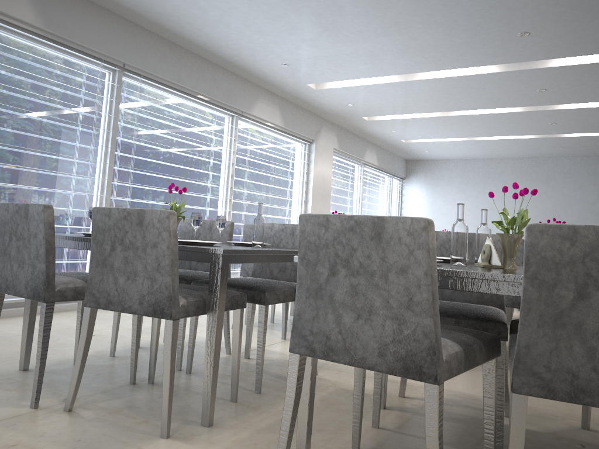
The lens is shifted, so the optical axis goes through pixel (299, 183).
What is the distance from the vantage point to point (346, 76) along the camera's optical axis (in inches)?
228

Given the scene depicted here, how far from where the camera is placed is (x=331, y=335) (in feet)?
4.38

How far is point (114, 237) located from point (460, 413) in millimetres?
1576

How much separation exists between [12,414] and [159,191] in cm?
340

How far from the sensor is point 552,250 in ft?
3.69

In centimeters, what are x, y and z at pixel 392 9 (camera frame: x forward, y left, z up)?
(404, -72, 136)

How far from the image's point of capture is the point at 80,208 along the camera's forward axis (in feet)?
14.3

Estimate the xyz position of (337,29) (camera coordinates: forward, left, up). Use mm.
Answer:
(4496, -328, 1342)

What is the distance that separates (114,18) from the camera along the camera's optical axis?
175 inches

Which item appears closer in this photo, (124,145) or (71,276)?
(71,276)

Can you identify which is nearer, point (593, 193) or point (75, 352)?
point (75, 352)

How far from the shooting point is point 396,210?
1130 cm

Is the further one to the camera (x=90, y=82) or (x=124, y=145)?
(x=124, y=145)

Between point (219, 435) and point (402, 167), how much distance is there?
9711 mm

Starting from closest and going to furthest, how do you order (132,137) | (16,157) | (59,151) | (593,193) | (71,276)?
(71,276) < (16,157) < (59,151) < (132,137) < (593,193)

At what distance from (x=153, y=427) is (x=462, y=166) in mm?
9829

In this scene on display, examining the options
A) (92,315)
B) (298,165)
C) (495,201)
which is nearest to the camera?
(92,315)

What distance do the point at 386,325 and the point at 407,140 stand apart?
8378 mm

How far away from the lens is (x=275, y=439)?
1.77 m

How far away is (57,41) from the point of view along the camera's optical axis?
4064mm

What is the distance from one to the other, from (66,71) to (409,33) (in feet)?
9.49

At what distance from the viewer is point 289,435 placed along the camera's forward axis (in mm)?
1382

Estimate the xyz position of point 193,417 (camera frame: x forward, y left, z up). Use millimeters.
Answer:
(1933, 397, -873)
